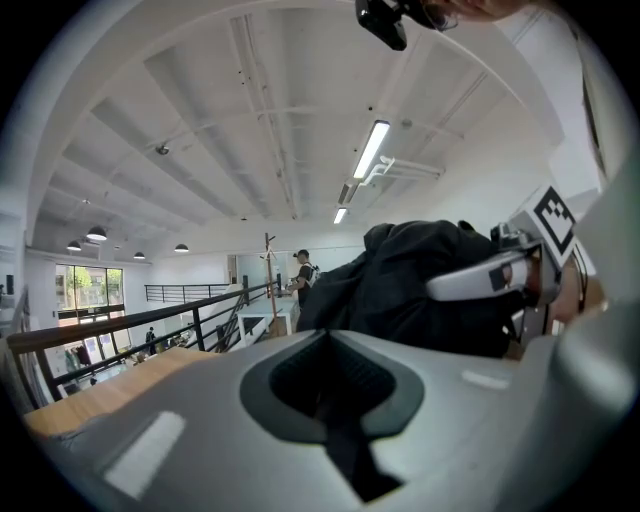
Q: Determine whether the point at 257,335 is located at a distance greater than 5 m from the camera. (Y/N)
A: N
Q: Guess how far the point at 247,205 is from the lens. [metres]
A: 4.7 m
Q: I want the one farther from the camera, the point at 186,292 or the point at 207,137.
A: The point at 186,292
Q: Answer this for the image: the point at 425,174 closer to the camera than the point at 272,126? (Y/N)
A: N
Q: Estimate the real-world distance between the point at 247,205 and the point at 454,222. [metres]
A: 5.7 m
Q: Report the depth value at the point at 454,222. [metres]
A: 2.2 m
